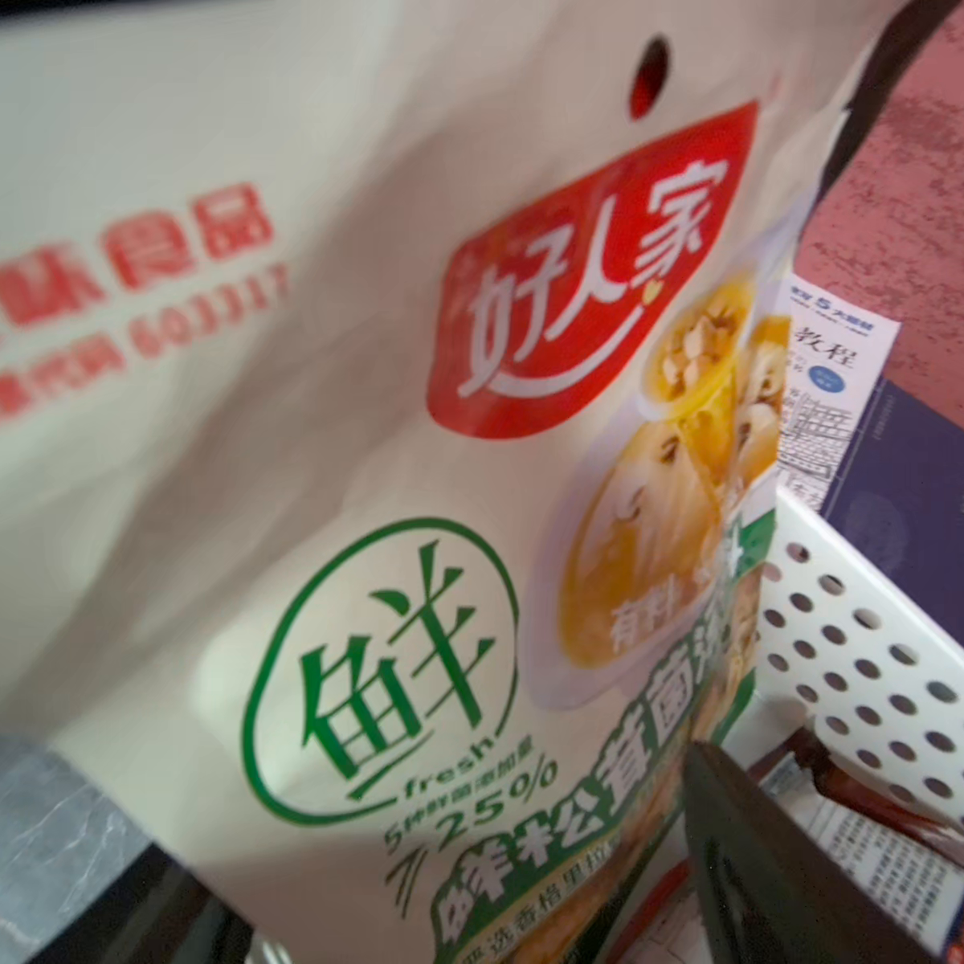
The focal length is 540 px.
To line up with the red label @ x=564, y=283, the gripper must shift right.
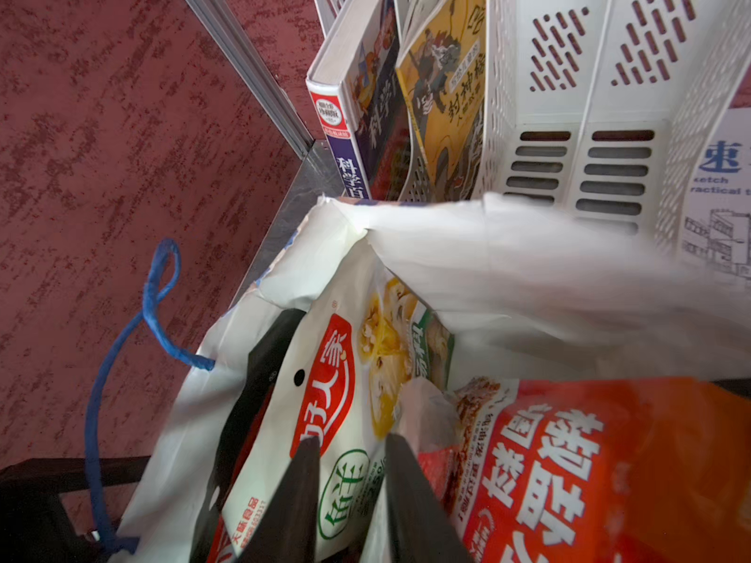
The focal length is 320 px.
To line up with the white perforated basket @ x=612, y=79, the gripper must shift right.
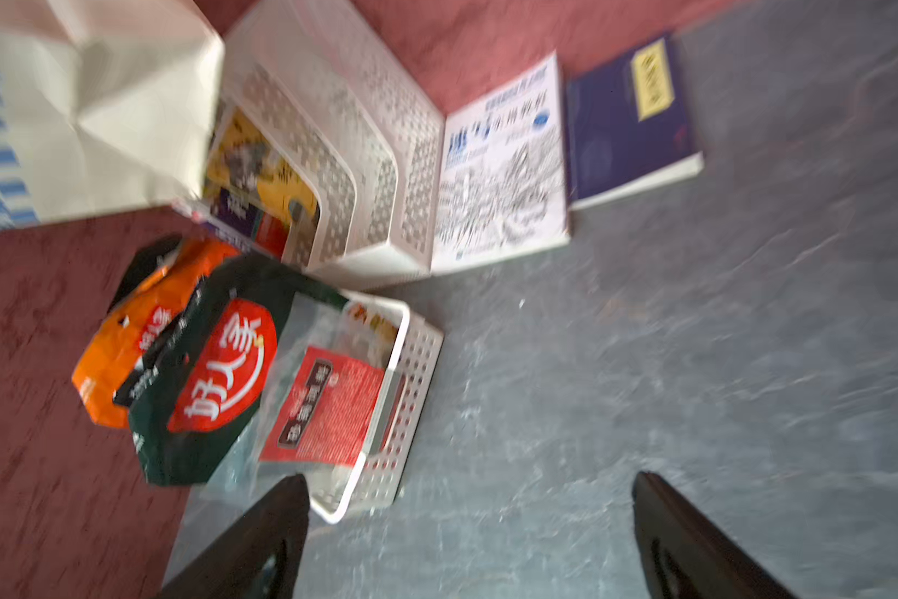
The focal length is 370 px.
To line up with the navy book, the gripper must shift right.
